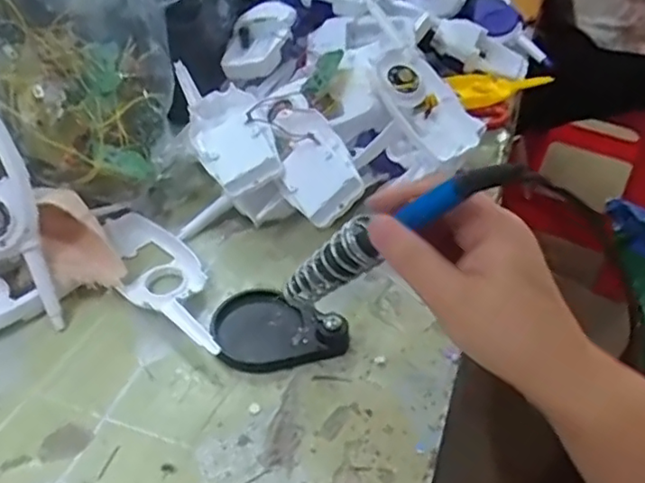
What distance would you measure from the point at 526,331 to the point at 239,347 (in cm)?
20.4

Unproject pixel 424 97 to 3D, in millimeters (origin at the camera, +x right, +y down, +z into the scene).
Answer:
(89, -125, 530)

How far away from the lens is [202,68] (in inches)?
22.62

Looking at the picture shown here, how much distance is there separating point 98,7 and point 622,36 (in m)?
0.89

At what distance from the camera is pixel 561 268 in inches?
54.18

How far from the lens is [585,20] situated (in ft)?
3.53

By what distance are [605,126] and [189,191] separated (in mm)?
1194

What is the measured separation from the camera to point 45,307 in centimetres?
42.7

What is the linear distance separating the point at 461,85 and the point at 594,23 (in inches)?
22.29

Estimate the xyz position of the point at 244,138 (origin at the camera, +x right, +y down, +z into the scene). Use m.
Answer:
(-0.063, -0.083, 0.489)

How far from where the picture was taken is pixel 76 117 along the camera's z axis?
0.45m

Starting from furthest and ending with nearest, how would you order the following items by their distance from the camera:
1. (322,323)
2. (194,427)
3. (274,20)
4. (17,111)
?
(274,20) → (17,111) → (322,323) → (194,427)

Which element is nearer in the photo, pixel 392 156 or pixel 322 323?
pixel 322 323

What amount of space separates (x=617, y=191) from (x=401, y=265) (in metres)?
1.64

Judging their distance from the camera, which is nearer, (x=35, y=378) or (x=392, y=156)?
(x=35, y=378)

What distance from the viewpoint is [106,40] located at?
54.2cm

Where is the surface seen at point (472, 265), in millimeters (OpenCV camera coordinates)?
(71, 11, 289)

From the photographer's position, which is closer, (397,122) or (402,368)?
(402,368)

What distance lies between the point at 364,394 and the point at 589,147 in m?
1.39

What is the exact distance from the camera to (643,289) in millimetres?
794

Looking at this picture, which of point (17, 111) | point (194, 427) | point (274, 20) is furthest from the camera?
point (274, 20)

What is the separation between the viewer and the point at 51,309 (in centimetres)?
42.8

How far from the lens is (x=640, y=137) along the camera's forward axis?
54.83 inches
